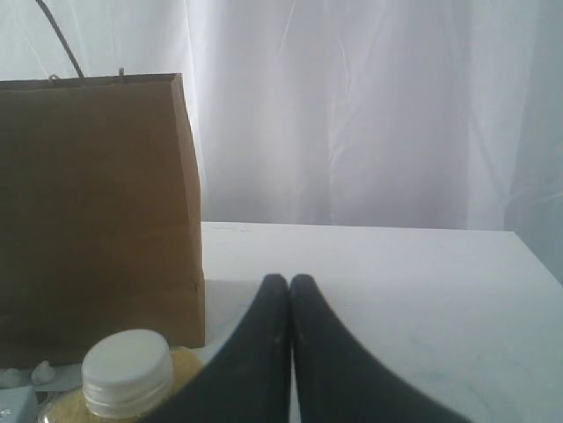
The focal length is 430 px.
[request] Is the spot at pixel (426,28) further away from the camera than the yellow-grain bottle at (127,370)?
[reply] Yes.
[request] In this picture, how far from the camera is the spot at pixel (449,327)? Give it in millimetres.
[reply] Somewhere near 483 mm.
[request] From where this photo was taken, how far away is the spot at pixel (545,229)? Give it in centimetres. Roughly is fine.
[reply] The camera is 78 cm from the spot at pixel (545,229).
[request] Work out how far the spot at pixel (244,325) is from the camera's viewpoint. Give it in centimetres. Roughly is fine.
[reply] Close to 9 cm.
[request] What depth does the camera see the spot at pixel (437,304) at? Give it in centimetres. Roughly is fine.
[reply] Approximately 53 cm.
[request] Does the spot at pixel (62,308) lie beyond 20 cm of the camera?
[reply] Yes.
